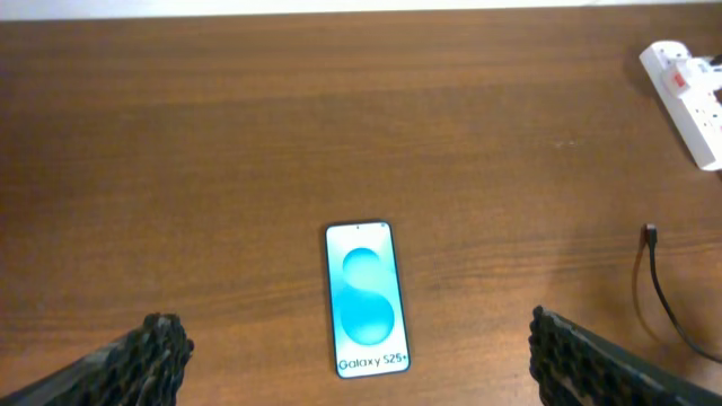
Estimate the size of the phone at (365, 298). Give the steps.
Actual size: about 16.1 cm
Edge pixels: (357, 223), (374, 374)
Apparent size = sqrt((374 - 357)^2 + (374 - 223)^2) = 152 px
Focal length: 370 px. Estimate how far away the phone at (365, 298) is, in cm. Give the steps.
Distance = focal length * actual size / apparent size = 370 * 16.1 / 152 = 39.2 cm
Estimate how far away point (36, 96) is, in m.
0.458
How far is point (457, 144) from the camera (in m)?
0.488
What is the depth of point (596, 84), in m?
0.554
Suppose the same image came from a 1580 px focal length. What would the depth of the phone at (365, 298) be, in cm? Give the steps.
Distance = focal length * actual size / apparent size = 1580 * 16.1 / 152 = 167.4 cm
